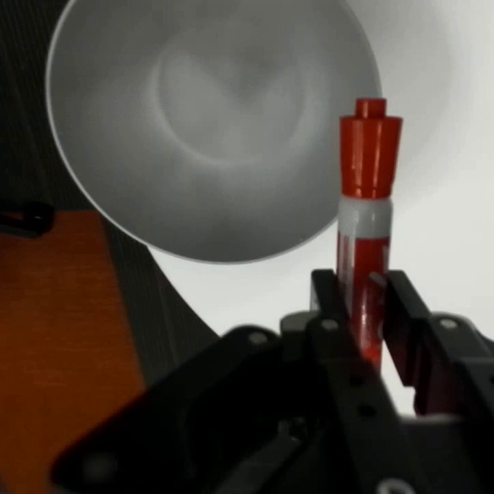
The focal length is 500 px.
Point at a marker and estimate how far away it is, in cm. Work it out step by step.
Pixel: (370, 129)
Opposite edges: (338, 230), (389, 234)
Size in the image = √((389 − 338)² + (234 − 230)²) = 51 px
Real size ≈ 1.6 cm
Distance = focal length × real size / size in the image = 500 × 1.6 / 51 = 15.7 cm
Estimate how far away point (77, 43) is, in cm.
25.3
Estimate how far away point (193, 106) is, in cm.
31.6
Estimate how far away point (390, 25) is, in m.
0.292
